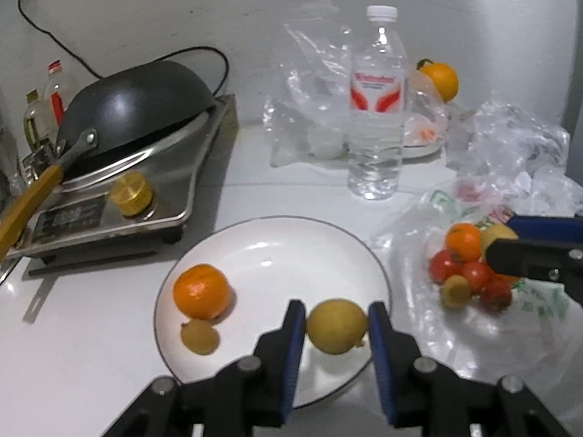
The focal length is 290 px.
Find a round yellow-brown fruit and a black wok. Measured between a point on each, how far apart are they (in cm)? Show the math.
Round yellow-brown fruit: pixel (337, 328), depth ≈ 11.1 cm
Black wok: pixel (134, 99), depth ≈ 28.8 cm
Gap in the image plane ≈ 35.1 cm
Depth gap = 28.8 - 11.1 = 17.7 cm
Distance = √(gap in the image plane² + depth gap²) = √(35.1² + 17.7²) = 39.3 cm
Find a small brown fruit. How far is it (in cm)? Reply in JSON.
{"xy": [200, 337], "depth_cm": 17.3}
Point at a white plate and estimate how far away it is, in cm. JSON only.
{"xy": [271, 240], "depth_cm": 26.3}
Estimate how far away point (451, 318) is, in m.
0.21
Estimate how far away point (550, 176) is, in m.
0.28
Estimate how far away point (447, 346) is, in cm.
19.5
